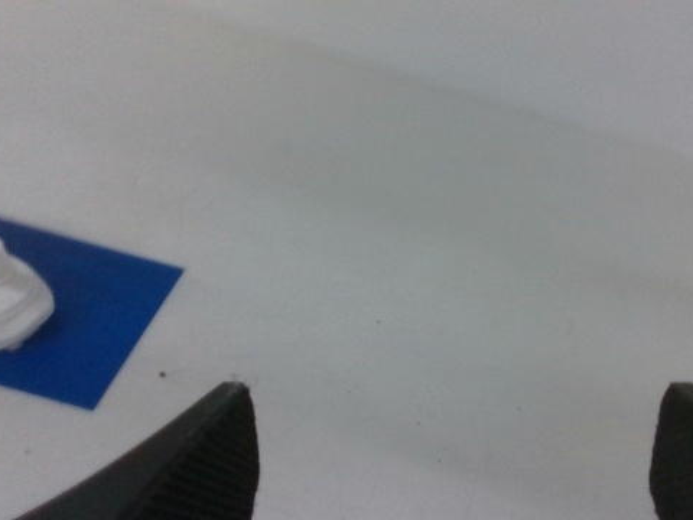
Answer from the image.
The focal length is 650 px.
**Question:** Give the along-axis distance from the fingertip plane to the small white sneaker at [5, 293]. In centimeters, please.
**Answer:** 19.7 cm.

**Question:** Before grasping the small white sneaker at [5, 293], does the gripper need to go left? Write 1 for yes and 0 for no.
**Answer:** 1

